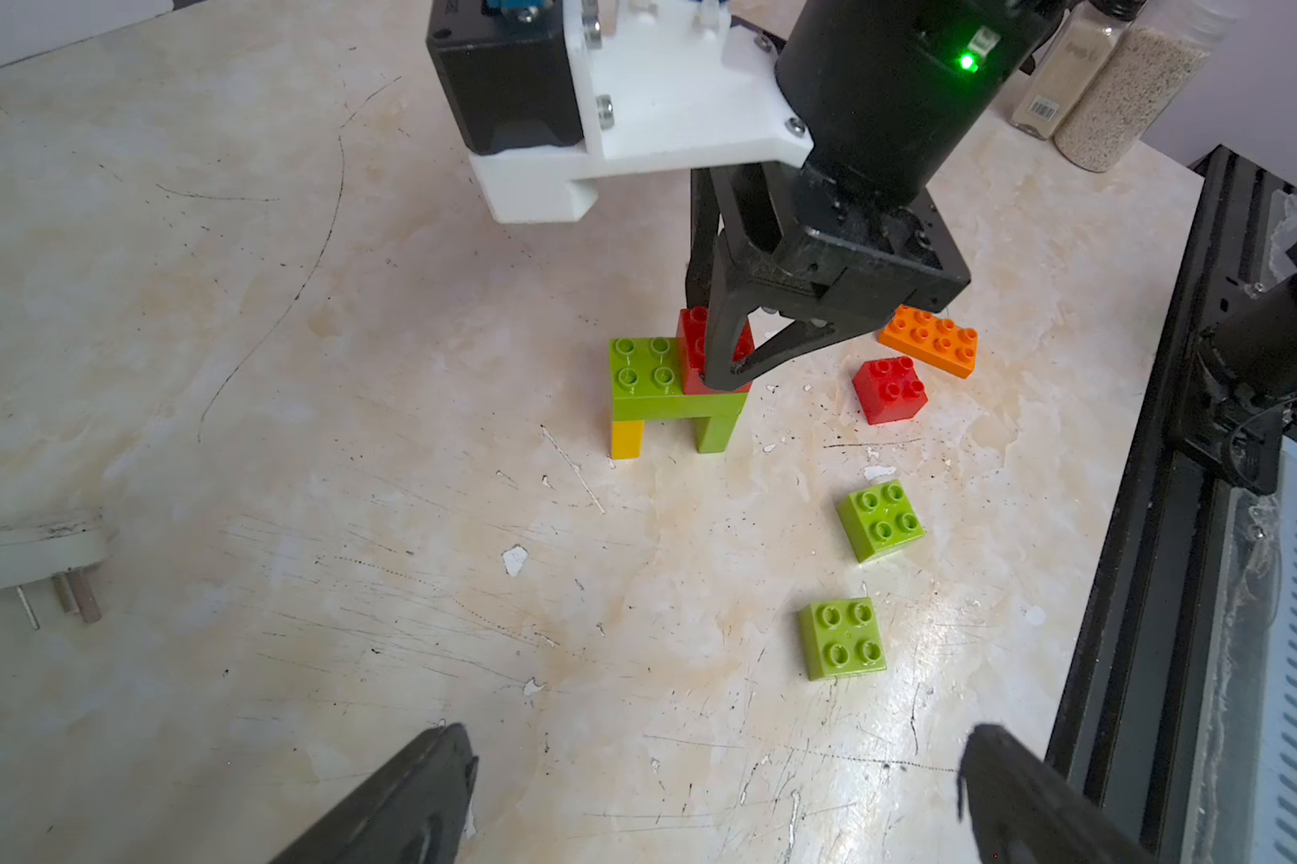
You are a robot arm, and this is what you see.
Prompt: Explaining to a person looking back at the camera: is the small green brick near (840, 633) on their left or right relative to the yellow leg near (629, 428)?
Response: left

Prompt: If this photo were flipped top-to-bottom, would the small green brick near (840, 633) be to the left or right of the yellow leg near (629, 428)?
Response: right

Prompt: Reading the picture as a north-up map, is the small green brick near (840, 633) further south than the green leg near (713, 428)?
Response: yes

